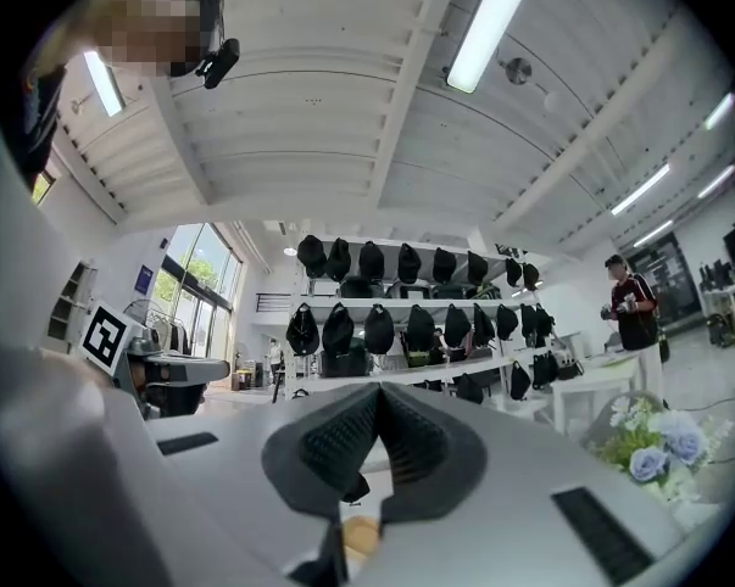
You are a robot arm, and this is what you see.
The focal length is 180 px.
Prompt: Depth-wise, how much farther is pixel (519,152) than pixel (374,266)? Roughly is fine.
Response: 0.2 meters

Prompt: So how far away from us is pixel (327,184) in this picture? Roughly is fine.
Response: 1.8 meters

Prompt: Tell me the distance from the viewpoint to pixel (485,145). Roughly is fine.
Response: 1.3 meters

